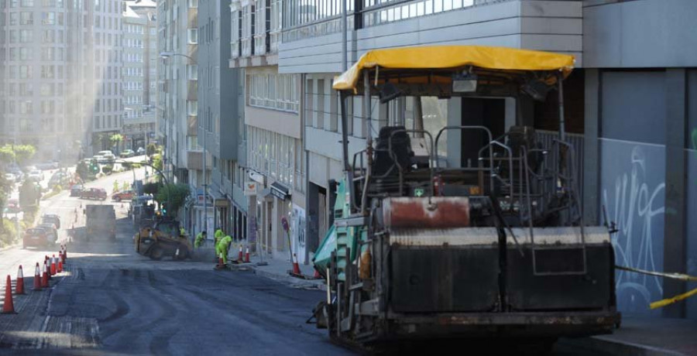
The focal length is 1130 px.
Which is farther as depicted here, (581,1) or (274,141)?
(274,141)

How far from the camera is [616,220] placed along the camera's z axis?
16547mm

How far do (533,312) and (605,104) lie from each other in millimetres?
7851

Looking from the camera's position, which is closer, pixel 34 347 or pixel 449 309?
pixel 449 309

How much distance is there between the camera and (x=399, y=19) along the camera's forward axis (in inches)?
1036

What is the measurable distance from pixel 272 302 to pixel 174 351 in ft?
30.8

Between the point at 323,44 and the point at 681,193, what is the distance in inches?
826

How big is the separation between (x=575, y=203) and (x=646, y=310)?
17.6ft

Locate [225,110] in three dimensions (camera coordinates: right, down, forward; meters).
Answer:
(-6.79, -3.75, 62.62)

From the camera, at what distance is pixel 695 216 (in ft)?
47.3

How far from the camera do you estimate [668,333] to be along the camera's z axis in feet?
42.2

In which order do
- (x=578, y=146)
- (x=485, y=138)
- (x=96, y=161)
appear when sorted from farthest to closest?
(x=96, y=161)
(x=485, y=138)
(x=578, y=146)

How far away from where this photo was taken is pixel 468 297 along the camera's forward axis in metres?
10.1

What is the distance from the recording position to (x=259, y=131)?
175ft

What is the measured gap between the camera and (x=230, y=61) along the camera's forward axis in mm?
58281

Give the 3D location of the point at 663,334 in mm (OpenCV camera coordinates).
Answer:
(3556, 1772, 12789)

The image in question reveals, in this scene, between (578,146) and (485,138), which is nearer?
(578,146)

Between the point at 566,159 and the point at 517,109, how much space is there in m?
2.17

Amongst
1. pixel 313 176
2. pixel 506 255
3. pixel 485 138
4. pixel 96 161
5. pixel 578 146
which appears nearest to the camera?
pixel 506 255

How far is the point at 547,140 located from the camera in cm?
1633

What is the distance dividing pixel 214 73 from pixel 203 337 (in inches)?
2022

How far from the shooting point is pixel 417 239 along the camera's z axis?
394 inches

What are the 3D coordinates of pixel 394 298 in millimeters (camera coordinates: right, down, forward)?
(407, 1065, 10008)
